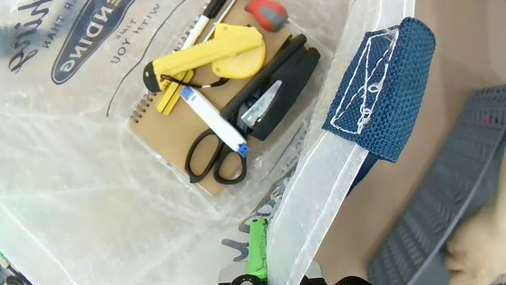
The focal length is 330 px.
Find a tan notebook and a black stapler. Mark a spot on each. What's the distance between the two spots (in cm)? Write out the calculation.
Tan notebook: at (174, 123), depth ≈ 28.2 cm
Black stapler: at (274, 92), depth ≈ 24.1 cm
Gap in the image plane ≈ 8.3 cm
Depth gap = 28.2 − 24.1 = 4.1 cm
Straight-line distance = √(gap in the image plane² + depth gap²) = √(8.3² + 4.1²) = 9.3 cm
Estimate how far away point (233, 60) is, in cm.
24.3
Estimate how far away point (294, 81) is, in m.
0.235
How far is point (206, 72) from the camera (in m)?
0.261
